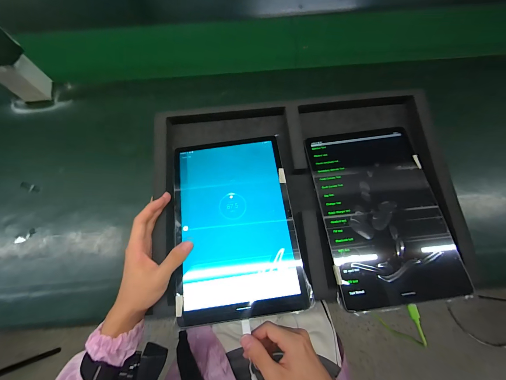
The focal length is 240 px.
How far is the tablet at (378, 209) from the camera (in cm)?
34.2
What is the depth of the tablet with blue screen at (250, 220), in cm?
33.8
